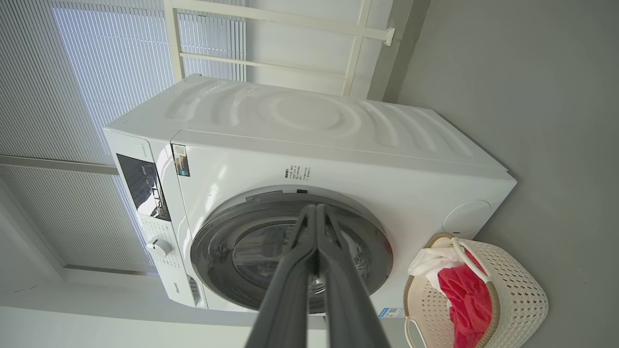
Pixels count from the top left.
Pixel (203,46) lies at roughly 1136mm from the camera.
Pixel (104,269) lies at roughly 2003mm from the camera.
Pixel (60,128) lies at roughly 1342mm from the camera.
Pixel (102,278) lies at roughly 1931mm from the camera.
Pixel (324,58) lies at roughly 1164mm from the camera.
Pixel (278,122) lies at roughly 533mm from the camera.
